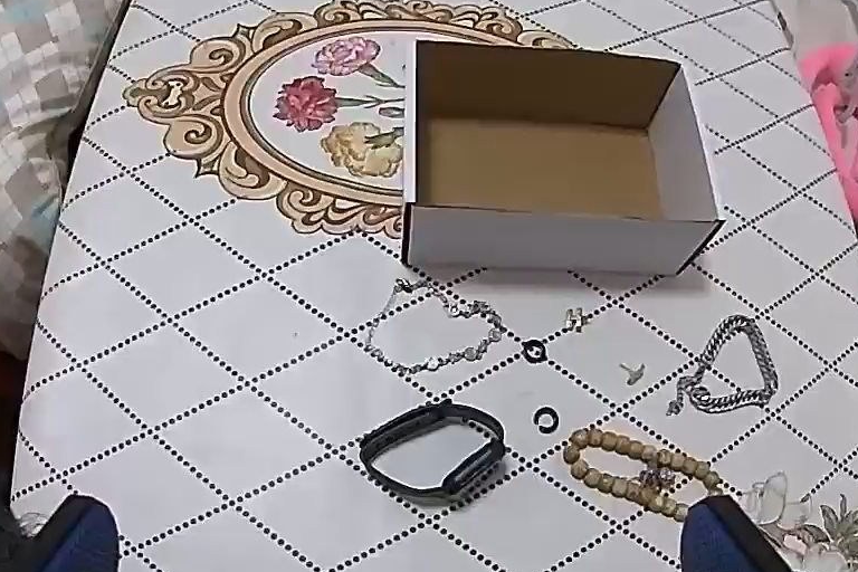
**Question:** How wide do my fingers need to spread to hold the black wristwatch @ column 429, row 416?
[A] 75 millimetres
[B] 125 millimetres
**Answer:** A

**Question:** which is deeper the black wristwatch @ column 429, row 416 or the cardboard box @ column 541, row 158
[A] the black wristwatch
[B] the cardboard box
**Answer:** B

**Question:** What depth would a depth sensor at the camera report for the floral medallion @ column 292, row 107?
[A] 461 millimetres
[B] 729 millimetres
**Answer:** A

